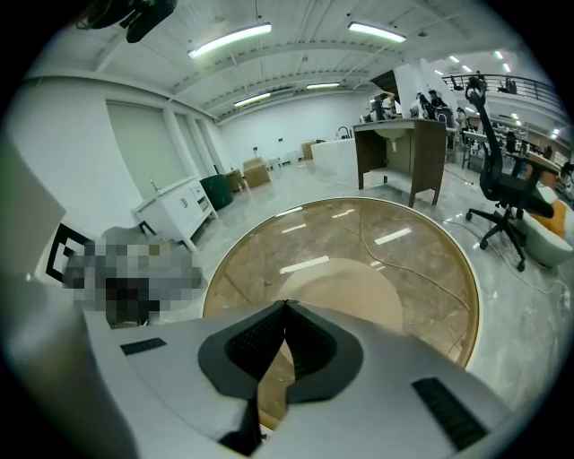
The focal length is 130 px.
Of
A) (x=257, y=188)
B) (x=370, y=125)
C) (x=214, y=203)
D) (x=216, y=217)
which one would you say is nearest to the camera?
(x=370, y=125)

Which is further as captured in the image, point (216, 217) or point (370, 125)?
point (216, 217)

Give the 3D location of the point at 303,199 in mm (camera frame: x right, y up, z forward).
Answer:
(218, 453, 1778)

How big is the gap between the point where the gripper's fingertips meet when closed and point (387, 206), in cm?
46.4

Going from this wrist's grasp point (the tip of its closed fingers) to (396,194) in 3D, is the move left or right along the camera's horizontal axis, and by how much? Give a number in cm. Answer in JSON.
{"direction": "right", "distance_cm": 125.0}

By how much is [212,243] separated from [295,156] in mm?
5117

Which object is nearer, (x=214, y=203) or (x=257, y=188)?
(x=214, y=203)

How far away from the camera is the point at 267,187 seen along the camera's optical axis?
286.5 cm

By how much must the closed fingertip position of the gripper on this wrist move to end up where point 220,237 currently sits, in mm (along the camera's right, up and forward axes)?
(-828, 4, 1481)

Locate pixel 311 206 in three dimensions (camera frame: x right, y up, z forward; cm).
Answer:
(9.3, 10.2, 50.8)

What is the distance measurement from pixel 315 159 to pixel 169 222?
11.141 ft

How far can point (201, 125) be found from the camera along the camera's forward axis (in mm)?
3280

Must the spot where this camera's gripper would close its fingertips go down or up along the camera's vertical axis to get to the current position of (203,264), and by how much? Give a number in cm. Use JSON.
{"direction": "down", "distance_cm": 26.2}

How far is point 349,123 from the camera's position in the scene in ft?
14.92

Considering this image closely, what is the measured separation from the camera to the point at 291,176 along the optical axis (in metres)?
3.21

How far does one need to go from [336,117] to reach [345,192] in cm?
526.6

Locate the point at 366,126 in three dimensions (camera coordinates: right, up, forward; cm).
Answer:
(75.9, 102.4, 99.6)

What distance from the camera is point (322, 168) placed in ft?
9.90

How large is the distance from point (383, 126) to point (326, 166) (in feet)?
6.57

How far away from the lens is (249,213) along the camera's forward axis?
190.9 centimetres

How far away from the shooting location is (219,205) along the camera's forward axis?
8.551ft

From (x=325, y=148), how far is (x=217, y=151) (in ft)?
11.84

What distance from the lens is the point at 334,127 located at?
4659 millimetres

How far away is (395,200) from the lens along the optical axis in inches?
46.45

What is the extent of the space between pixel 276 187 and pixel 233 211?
0.99 metres

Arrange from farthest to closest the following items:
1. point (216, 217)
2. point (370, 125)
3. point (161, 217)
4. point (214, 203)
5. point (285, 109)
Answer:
point (285, 109) > point (214, 203) > point (216, 217) > point (161, 217) > point (370, 125)

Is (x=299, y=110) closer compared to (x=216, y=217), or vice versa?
(x=216, y=217)
